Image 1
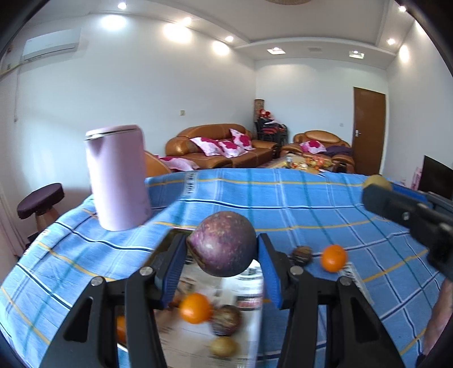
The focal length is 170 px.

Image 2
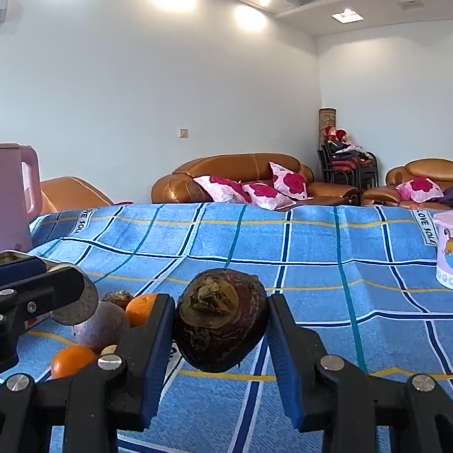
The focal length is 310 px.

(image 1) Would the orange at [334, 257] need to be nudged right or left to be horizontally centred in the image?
left
